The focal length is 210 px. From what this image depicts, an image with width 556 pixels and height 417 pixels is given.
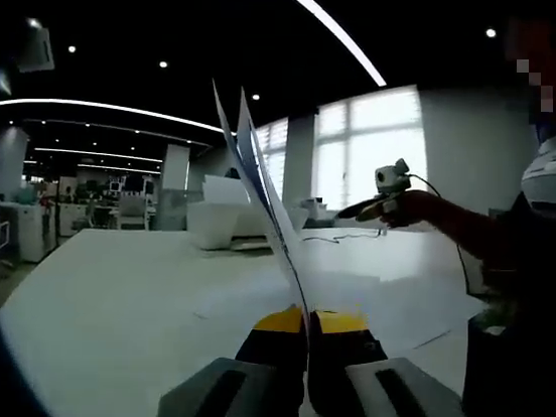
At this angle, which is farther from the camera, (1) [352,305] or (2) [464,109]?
(2) [464,109]

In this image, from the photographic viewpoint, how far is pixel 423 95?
2.007 m

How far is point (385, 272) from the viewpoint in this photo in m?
0.437

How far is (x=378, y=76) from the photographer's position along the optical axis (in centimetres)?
198.8

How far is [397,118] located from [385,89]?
50.3 centimetres

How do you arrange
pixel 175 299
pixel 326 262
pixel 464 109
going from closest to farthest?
1. pixel 175 299
2. pixel 326 262
3. pixel 464 109

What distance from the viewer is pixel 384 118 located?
8.098 feet

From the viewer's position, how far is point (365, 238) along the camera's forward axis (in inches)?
46.18

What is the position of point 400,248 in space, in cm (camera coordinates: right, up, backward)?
(52.3, -17.3, -79.2)

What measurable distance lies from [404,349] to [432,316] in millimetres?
95

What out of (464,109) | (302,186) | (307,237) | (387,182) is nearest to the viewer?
(387,182)

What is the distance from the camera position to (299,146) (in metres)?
3.528

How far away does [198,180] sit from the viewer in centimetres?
645.8

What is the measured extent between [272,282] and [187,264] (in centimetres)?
21.4

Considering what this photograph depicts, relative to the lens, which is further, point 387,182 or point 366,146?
point 366,146

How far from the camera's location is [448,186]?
5.989ft

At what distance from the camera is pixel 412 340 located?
15.6 cm

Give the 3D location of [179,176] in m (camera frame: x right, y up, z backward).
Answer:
(-2.798, 0.890, -5.499)

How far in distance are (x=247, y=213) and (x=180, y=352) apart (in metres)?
0.520

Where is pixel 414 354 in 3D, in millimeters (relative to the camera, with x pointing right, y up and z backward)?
(124, -140, -134)

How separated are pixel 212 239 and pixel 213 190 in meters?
0.349

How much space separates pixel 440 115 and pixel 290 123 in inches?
102.69
